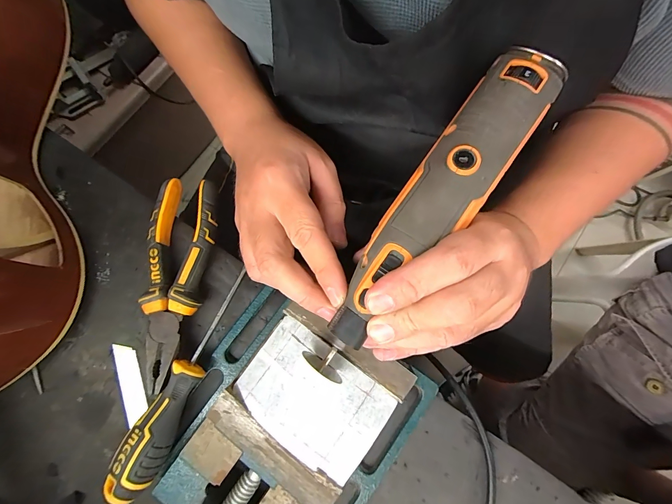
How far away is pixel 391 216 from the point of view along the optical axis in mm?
188

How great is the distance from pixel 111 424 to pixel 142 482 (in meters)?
0.069

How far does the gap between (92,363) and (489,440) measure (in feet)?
1.095

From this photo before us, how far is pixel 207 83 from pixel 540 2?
270mm

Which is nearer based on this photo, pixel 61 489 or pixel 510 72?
pixel 510 72

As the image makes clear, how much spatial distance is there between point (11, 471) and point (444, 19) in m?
0.452

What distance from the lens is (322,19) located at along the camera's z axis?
22.6 centimetres

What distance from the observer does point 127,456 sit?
215 millimetres

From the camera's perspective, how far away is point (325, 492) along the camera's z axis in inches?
7.85

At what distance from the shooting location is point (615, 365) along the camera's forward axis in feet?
1.529

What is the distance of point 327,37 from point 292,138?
0.250 ft

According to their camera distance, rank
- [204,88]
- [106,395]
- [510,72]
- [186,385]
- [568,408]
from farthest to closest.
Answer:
[568,408]
[204,88]
[106,395]
[186,385]
[510,72]

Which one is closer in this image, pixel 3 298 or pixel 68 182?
pixel 3 298

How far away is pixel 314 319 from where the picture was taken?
22.0 centimetres

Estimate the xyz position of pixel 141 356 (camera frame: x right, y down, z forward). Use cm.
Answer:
(-16.8, 8.9, 26.8)

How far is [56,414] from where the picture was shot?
0.258 meters

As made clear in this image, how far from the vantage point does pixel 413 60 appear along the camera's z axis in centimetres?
19.0

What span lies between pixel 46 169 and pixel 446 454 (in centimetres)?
43.9

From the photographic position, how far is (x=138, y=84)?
75.2 centimetres

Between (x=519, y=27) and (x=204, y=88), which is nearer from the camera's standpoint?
(x=519, y=27)

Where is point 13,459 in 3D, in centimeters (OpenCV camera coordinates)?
(-26.2, 16.8, 25.3)

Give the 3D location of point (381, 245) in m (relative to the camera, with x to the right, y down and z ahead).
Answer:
(0.027, -0.004, 0.186)

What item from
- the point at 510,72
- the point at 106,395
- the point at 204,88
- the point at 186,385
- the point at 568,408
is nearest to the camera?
the point at 510,72
